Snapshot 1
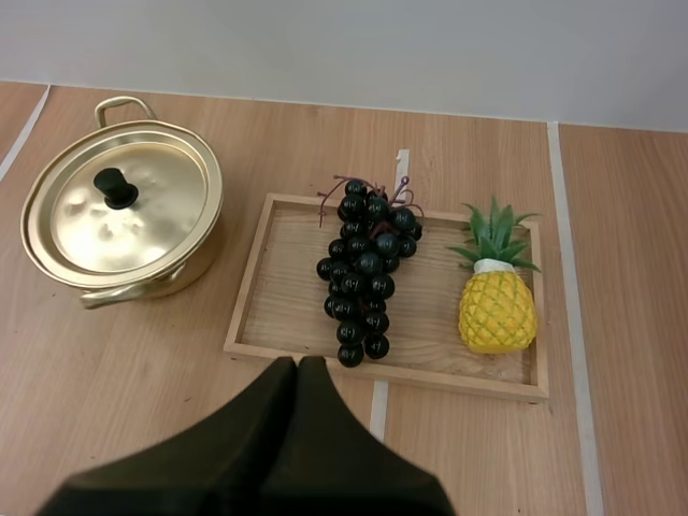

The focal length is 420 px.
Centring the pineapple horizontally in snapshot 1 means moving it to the left.
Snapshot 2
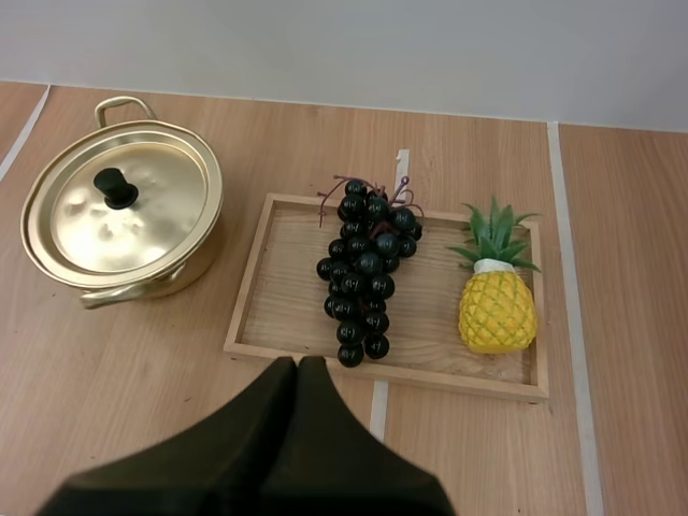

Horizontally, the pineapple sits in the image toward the right.
